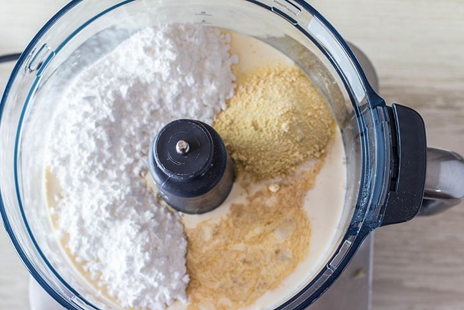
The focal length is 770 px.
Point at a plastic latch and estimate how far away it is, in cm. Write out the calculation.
Position in the image: (405, 166)
Endpoints: (403, 221), (409, 108)
Size in pixels = √((409 − 403)² + (221 − 108)²) = 113 px
Real size ≈ 6.1 cm
Depth = focal length × real size / size in pixels = 770 × 6.1 / 113 = 41.6 cm
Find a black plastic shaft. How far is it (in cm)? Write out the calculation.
Position in the image: (191, 166)
Endpoints: (171, 121), (209, 210)
Size in pixels = √((209 − 171)² + (210 − 121)²) = 97 px
Real size ≈ 5.4 cm
Depth = focal length × real size / size in pixels = 770 × 5.4 / 97 = 42.9 cm
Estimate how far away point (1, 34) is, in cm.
55.4
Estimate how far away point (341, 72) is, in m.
0.464
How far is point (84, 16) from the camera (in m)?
0.475
